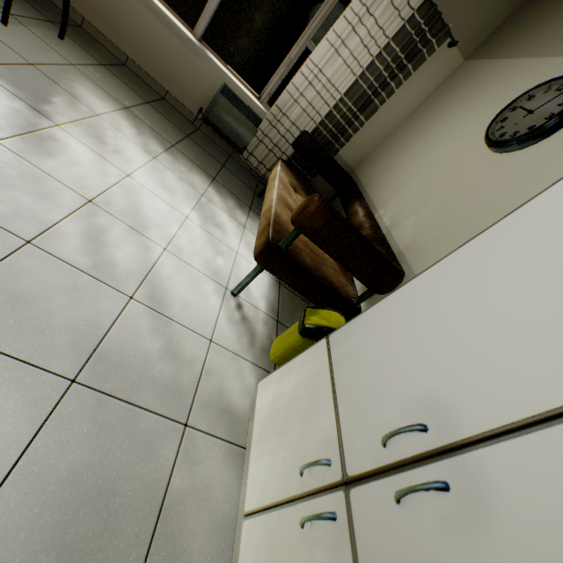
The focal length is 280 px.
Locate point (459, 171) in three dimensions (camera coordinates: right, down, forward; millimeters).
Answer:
(1392, -863, 2199)

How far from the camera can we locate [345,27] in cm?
295

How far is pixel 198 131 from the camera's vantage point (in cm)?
362

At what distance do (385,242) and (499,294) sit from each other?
148cm

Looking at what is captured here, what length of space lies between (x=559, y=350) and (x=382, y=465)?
54 cm

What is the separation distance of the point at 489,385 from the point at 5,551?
1.37 meters

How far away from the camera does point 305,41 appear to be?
3.21m

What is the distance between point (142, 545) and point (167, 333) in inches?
33.3

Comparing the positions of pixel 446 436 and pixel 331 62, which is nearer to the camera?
pixel 446 436

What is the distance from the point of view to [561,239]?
0.78 metres

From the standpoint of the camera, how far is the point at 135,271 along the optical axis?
1620 mm

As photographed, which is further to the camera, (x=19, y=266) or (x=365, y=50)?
(x=365, y=50)

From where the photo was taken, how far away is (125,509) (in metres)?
0.98

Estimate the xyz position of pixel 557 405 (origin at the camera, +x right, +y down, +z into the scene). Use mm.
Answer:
(589, 264, 601)

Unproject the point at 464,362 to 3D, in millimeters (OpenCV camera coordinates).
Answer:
(515, 230, 794)

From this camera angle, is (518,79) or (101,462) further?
(518,79)

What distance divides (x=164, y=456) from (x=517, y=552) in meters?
1.14

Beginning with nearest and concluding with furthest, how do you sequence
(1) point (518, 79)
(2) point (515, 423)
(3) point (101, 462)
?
1. (2) point (515, 423)
2. (3) point (101, 462)
3. (1) point (518, 79)

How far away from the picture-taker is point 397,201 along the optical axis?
2.64 metres

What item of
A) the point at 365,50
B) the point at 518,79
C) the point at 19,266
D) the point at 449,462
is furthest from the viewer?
the point at 365,50

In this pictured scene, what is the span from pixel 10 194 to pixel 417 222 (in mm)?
2575

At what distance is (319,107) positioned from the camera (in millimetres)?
3357

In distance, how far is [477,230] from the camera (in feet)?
5.78
